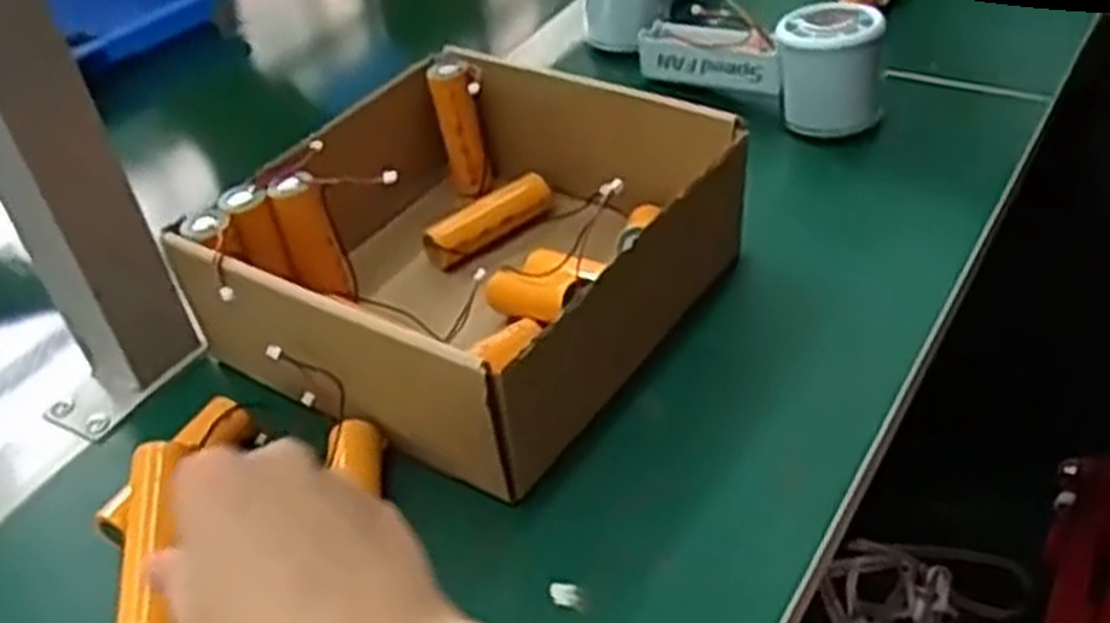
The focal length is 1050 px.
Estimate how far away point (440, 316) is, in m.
0.447
